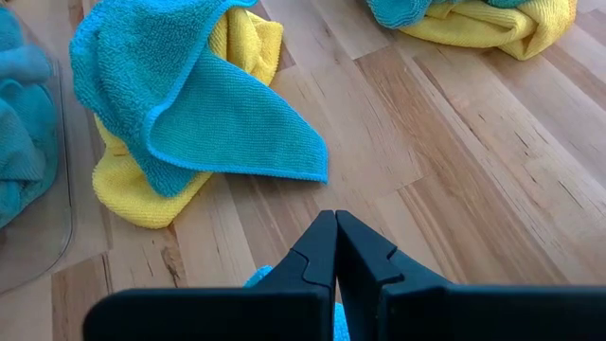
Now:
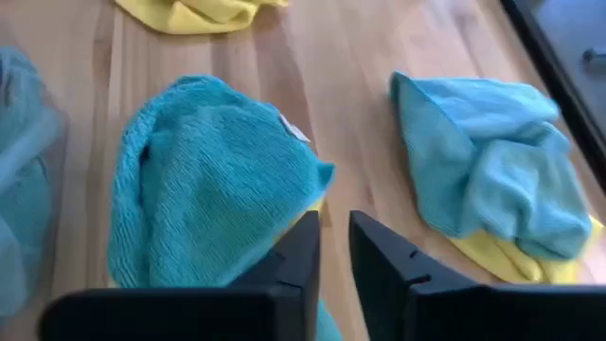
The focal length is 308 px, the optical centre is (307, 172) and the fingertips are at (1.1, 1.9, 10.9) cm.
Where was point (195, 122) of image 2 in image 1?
out of view
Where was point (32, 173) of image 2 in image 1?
[32, 90]
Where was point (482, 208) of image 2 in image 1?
out of view
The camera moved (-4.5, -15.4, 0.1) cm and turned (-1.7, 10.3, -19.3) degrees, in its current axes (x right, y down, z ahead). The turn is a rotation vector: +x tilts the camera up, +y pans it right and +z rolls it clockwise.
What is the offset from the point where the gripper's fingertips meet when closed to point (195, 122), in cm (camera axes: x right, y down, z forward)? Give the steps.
In image 1: out of view, so can't triangulate
Estimated depth ≈ 20.6 cm
Right of the camera = (x − centre x) × depth / focal length = (195 − 307) × 20.6 / 308 = -7.5 cm
Down from the camera = (y − centre y) × depth / focal length = (122 − 172) × 20.6 / 308 = -3.3 cm
From the fingertips = (right, down, depth) − fingertips = (-7.5, -3.3, 20.6) − (1.1, 1.9, 10.9) = (-8.6, -5.2, 9.7) cm
Between the fingers? no
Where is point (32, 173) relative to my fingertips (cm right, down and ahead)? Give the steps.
In image 1: (32, 90)
Lens distortion: small
With the camera's turn undone = (32, 90) rotated by (1.7, -10.3, 19.3) degrees = (-34, -53)
Disparity in y = -53 − 173 = -226 px
Pixels from centre = -53 − 172 = -225 px
Depth = (focal length × move down − pixels from centre × move ahead) / disparity = (308 × (-15.4) − (-225) × 0.1) / (-226) = (-4743.2 − (-22.5)) / (-226) = -4720.7 / (-226) = 20.9 cm
Right of the camera ≈ -18.9 cm
Down from the camera ≈ 0.1 cm
From the fingertips = (right, down, depth) − fingertips = (-18.9, 0.1, 20.9) − (1.1, 1.9, 10.9) = (-20.0, -1.8, 10.0) cm
Between the fingers? no
